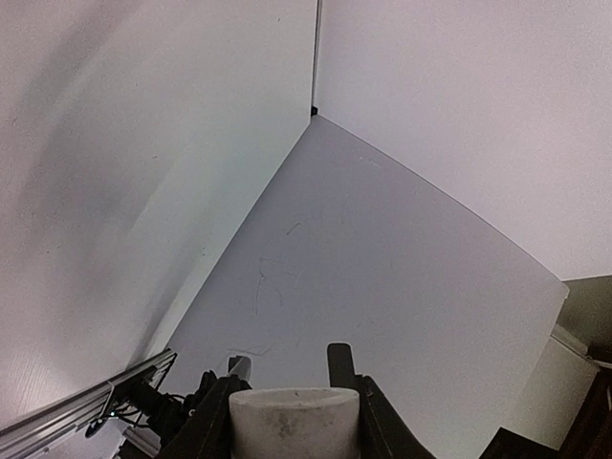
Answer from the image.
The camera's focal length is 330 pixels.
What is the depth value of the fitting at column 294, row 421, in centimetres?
That's 7.0 centimetres.
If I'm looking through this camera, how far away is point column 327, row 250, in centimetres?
About 80.0 centimetres.
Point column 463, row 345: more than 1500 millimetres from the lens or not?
No.
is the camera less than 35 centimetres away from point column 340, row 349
Yes.
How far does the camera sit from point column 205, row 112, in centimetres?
I'd say 34.1 centimetres.
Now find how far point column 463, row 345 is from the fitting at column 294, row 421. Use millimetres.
It's about 864 millimetres.
